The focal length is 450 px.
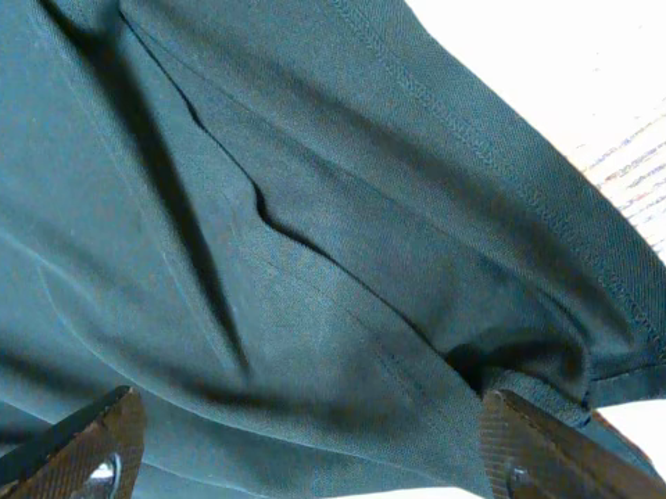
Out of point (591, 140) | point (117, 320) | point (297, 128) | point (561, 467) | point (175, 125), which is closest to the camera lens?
point (561, 467)

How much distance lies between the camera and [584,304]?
6.47 inches

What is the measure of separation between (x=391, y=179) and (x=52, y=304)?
0.197 metres

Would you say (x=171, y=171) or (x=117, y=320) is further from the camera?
(x=117, y=320)

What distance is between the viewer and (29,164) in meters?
0.220

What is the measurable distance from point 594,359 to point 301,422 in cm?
12.4

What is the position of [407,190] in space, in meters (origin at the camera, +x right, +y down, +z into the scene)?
(0.028, -0.022, 0.171)

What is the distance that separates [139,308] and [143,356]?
1.00 inches

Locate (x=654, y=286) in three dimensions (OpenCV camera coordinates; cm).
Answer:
(10.9, 1.3, 15.8)

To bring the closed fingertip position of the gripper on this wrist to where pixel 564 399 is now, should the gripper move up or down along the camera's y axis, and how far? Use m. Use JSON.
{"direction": "down", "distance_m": 0.022}

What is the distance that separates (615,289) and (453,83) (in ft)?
0.302

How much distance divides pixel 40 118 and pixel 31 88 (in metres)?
0.014

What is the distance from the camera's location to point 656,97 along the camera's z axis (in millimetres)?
145

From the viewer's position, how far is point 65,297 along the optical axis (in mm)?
233

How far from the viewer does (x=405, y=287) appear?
18.4 cm

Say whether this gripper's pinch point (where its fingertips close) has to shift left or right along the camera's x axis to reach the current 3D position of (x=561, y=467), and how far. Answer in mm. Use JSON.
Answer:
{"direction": "right", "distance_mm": 38}

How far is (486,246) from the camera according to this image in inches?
6.61

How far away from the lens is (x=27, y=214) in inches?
9.01

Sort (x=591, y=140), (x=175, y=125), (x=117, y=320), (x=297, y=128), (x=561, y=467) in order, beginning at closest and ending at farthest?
(x=561, y=467)
(x=591, y=140)
(x=297, y=128)
(x=175, y=125)
(x=117, y=320)

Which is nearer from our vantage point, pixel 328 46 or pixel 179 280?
pixel 328 46

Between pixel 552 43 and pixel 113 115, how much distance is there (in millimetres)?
174

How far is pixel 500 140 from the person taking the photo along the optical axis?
0.161 m

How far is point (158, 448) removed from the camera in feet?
0.769

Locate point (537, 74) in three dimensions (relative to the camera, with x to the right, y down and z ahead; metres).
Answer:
(0.068, -0.058, 0.152)

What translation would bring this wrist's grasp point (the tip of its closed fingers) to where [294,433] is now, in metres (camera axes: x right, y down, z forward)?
(-0.013, 0.051, 0.114)

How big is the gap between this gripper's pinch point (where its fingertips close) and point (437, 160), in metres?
0.109

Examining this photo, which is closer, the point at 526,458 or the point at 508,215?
the point at 526,458
